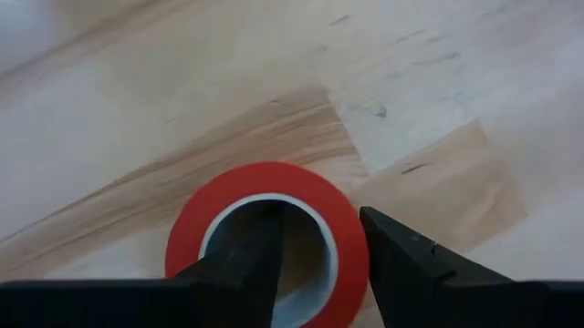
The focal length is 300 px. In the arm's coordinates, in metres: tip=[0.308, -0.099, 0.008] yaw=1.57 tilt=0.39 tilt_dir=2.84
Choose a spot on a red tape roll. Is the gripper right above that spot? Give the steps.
Red tape roll: pixel (270, 180)
Where the gripper would land: (321, 218)
Error right in the picture ≈ -0.020 m
Error up in the picture ≈ 0.014 m
Picture right, in the arm's axes = (cos(yaw), sin(yaw)) = (cos(1.57), sin(1.57)) = (0.001, 1.000)
Picture up, in the arm's axes = (-sin(yaw), cos(yaw)) = (-1.000, 0.001)
Move = error right · picture right + error up · picture up = -0.020 · (0.001, 1.000) + 0.014 · (-1.000, 0.001) = (-0.014, -0.020) m
New position = tip + move = (0.308, -0.099) + (-0.014, -0.020) = (0.294, -0.119) m
Distance to move = √((-0.014)² + (-0.020)²) = 0.024 m
Lined up (within 0.02 m)? 0.024 ≥ 0.02, so no
